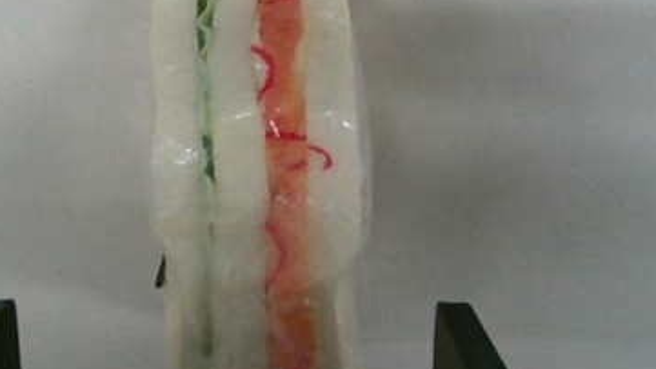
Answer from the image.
Question: Work out how far left or right the sandwich is from the claw.
Answer: My estimate is 0.5 cm right.

Question: Homework: in the wrist camera image, how far above or below the gripper axis is the sandwich?
Answer: Just 3.1 cm up.

